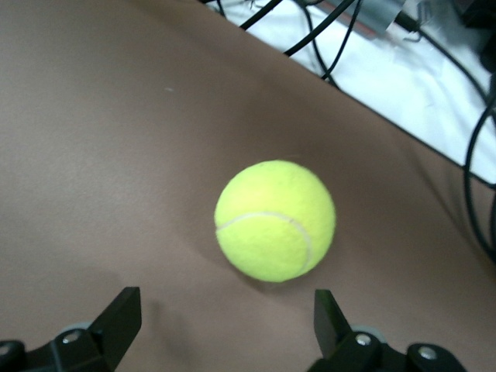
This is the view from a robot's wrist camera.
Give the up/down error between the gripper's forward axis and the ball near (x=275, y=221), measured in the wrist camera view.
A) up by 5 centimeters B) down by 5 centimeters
A) up by 5 centimeters
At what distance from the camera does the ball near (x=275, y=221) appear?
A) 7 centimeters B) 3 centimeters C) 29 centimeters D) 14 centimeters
D) 14 centimeters
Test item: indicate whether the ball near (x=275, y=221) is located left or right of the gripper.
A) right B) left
A) right
